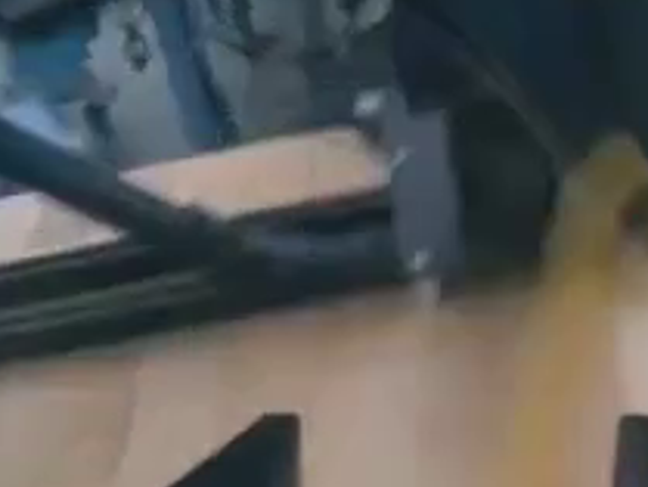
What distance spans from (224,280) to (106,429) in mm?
101

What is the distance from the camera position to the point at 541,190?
50.2cm

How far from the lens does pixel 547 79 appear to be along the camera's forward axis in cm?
16.0

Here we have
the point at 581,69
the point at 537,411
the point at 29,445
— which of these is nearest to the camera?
the point at 581,69

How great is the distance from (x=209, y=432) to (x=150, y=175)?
0.882 feet

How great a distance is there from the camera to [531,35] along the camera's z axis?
0.158 meters

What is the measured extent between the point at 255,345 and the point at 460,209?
126 mm

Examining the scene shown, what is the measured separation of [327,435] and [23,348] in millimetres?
199

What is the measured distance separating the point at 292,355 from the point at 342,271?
0.182 ft

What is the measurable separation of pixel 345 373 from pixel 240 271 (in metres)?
0.089

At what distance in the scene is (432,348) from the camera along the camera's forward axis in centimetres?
49.0

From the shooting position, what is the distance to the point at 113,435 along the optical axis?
1.616ft

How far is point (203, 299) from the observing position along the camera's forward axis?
545 mm

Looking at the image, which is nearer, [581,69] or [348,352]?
[581,69]

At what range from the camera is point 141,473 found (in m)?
0.467

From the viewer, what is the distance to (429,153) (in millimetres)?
499

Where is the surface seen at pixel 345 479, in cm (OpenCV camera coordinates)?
(1.0, 10.2, 43.3)

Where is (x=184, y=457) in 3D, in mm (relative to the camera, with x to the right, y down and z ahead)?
(-64, 100, 468)

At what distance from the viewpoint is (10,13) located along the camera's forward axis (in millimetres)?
158

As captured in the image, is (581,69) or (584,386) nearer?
(581,69)

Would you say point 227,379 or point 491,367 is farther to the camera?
point 227,379

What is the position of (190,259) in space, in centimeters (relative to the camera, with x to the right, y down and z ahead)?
(-7.0, 0.9, 53.9)

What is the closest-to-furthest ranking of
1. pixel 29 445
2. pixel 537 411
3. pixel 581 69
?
pixel 581 69, pixel 537 411, pixel 29 445
